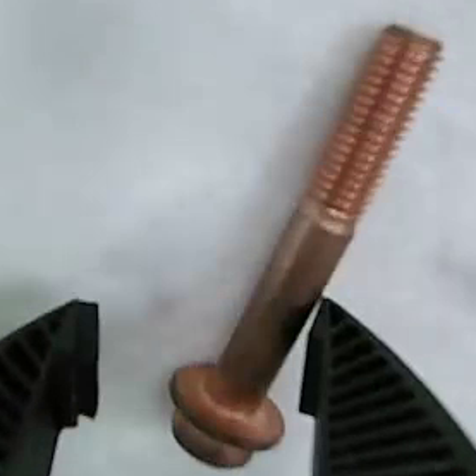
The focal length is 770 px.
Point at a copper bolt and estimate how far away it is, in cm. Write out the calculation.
Pixel: (306, 243)
Opposite edges: (204, 461), (386, 28)
Span in the image = √((386 - 204)² + (461 - 28)²) = 470 px
Real span ≈ 8.2 cm
Depth = focal length · real span / span in the image = 770 · 8.2 / 470 = 13.4 cm
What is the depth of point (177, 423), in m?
0.145
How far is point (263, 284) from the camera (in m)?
0.133
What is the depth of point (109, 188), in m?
0.125
